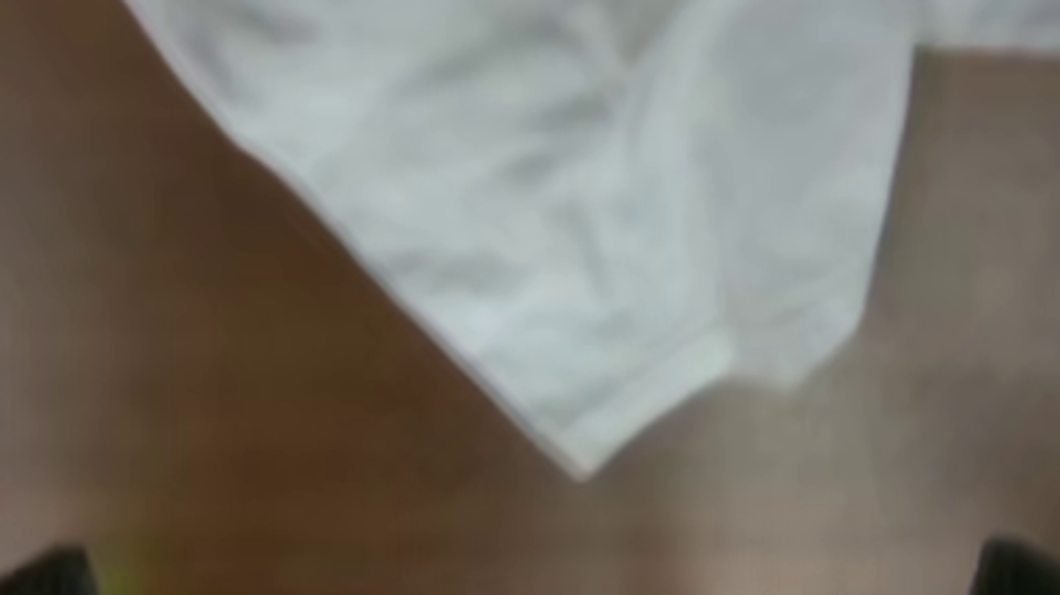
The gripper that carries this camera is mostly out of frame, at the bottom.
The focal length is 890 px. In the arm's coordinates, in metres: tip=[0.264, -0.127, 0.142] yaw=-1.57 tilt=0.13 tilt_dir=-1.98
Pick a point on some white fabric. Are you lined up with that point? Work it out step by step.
White fabric: at (543, 4)
Where the gripper would land: (471, 117)
Gap right in the picture: about 0.019 m
Gap up in the picture: about 0.028 m
Picture right, in the arm's axes = (cos(yaw), sin(yaw)) = (cos(-1.57), sin(-1.57)) = (0.001, -1.000)
Picture up, in the arm's axes = (-sin(yaw), cos(yaw)) = (1.000, 0.001)
Move = gap right * picture right + gap up * picture up = 0.019 * (0.001, -1.000) + 0.028 * (1.000, 0.001) = (0.028, -0.019) m
Target = tip + move = (0.264, -0.127) + (0.028, -0.019) = (0.292, -0.146) m
Length of the move = sqrt(0.028^2 + (-0.019)^2) = 0.034 m
Lined up (within 0.02 m)? 0.034 >= 0.02, so no
